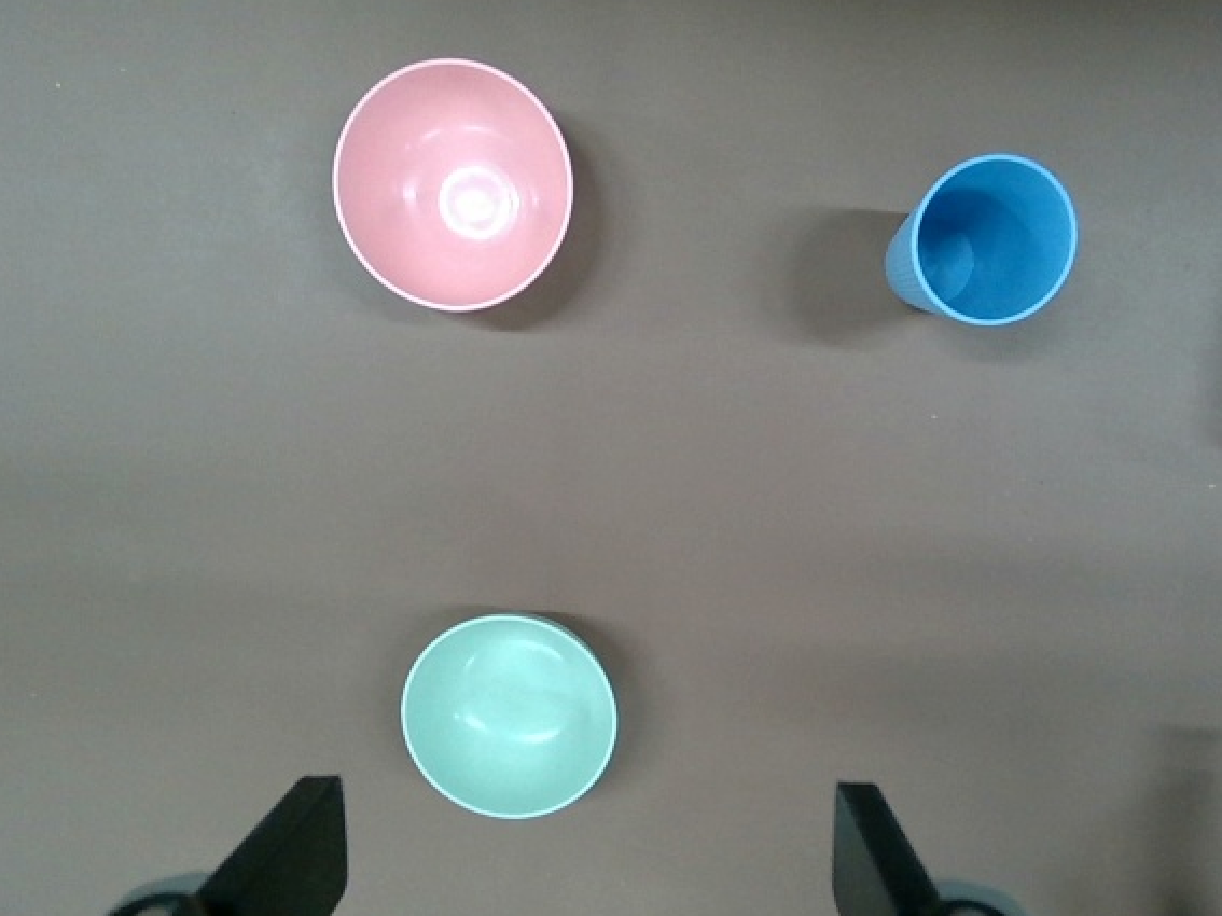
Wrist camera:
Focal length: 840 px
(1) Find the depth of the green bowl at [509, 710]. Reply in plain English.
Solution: It's about 0.569m away.
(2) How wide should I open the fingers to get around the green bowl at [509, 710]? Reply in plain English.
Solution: Just about 0.137m.
